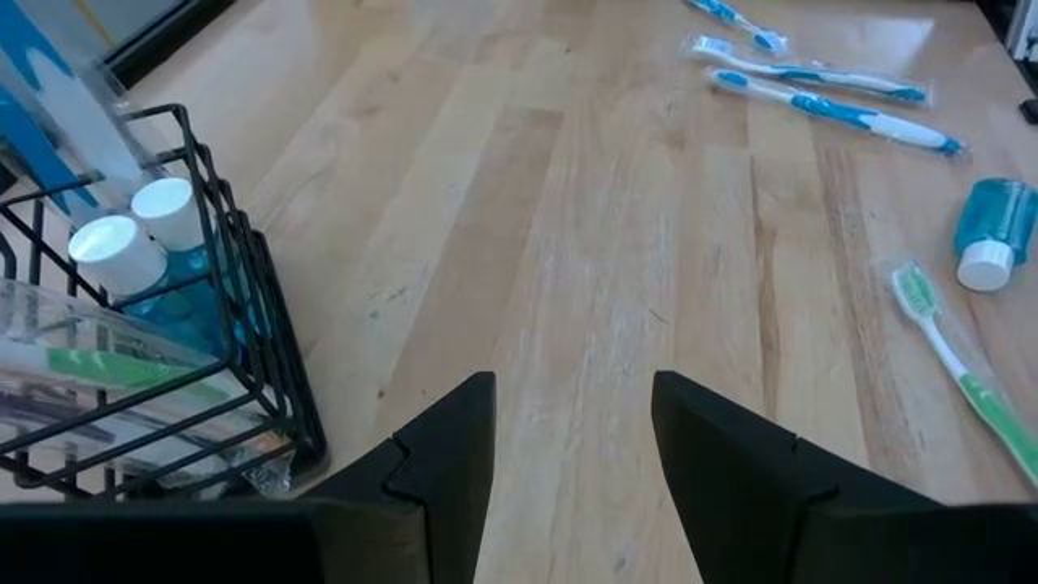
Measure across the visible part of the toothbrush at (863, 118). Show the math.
Physical size ≈ 19.5 cm
Edge pixels: (708, 71), (965, 149)
Size in the image = √((965 − 708)² + (149 − 71)²) = 269 px
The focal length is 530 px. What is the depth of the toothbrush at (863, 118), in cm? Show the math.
Distance = focal length × physical size ÷ size in the image = 530 × 19.5 ÷ 269 = 38.4 cm
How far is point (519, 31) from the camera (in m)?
0.479
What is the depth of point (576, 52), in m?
0.459
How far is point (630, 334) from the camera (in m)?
0.284
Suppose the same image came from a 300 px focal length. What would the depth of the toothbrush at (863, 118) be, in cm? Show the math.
Distance = focal length × physical size ÷ size in the image = 300 × 19.5 ÷ 269 = 21.7 cm
